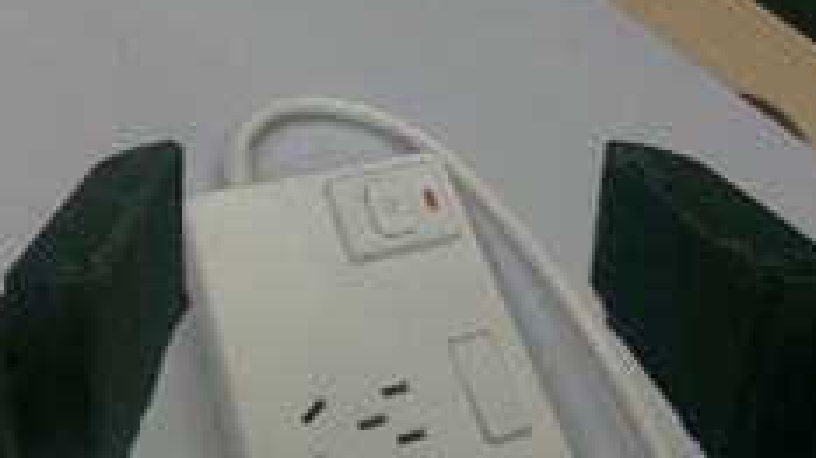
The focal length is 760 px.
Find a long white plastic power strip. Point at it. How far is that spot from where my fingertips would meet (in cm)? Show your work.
Where the fingertips would meet: at (381, 193), depth: about 11.2 cm
Long white plastic power strip: at (376, 389), depth: about 20.4 cm
Forward = object depth - fingertip depth = 20.4 - 11.2 = 9.2 cm
Right of the fingertips: about 0.6 cm
Down from the fingertips: about 5.8 cm
Total distance = sqrt(forward^2 + right^2 + down^2) = sqrt(9.2^2 + 0.6^2 + 5.8^2) = 10.9 cm
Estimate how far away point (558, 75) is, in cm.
31.0
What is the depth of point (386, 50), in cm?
30.1
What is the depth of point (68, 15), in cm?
28.3
